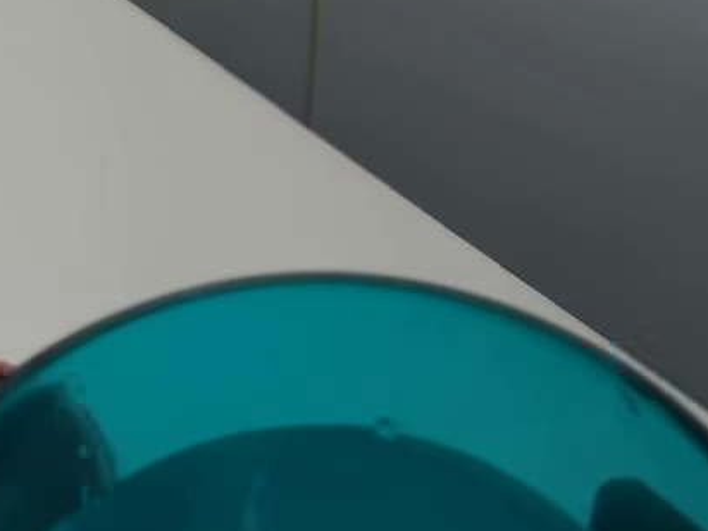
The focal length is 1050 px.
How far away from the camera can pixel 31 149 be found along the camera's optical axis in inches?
15.61

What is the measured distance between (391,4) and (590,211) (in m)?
0.137

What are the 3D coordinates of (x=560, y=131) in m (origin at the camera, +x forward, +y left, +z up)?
(0.473, -0.091, 0.059)

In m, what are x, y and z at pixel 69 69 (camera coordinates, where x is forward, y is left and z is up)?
(0.430, 0.118, 0.082)

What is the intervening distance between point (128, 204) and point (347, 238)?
3.22 inches

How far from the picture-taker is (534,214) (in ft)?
1.666

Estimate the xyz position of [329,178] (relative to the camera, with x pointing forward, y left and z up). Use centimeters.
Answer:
(39.7, 0.9, 3.3)

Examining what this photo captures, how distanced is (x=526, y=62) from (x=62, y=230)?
8.64 inches

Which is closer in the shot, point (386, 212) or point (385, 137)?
point (386, 212)

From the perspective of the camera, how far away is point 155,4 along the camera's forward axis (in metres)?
0.662

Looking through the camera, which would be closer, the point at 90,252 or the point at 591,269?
the point at 90,252

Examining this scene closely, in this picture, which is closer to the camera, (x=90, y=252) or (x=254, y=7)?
(x=90, y=252)

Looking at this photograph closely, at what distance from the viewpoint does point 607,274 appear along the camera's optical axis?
0.498m

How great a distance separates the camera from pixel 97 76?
43.0 centimetres

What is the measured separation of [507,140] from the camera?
19.54 inches

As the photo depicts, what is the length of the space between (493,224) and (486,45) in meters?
0.094

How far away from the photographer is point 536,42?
0.461 meters

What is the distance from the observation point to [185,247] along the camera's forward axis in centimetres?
36.6

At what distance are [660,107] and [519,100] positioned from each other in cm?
6.9

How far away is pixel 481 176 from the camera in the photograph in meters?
0.519

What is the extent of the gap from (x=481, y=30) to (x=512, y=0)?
23 mm
